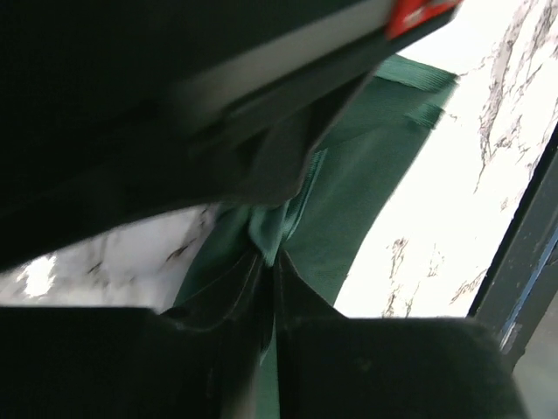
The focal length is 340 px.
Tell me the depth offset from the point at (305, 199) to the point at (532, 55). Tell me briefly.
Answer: My estimate is 4.0 cm.
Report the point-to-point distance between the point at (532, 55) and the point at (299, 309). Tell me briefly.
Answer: Somewhere around 21.4 cm.
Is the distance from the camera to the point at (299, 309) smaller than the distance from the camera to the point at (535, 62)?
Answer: Yep
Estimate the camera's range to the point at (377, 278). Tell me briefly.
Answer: The camera is 20.4 cm from the point at (377, 278).
